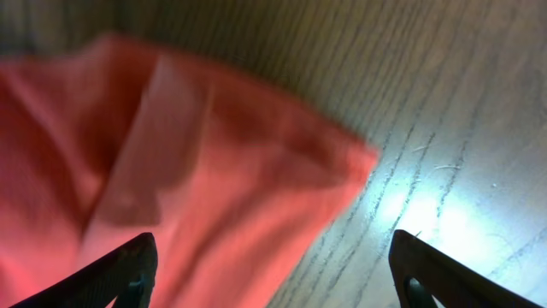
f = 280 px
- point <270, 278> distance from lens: 154 millimeters
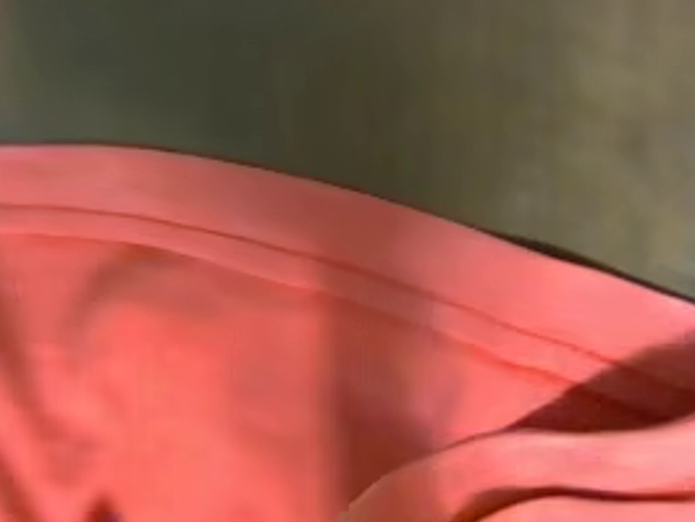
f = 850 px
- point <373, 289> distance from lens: 144 millimeters
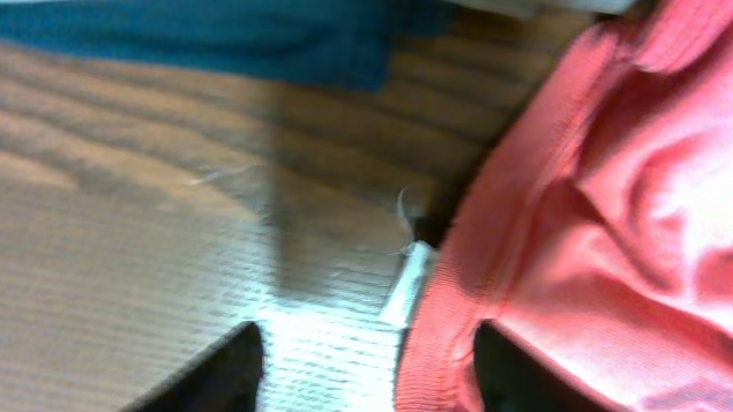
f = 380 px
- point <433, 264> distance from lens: 125 millimeters
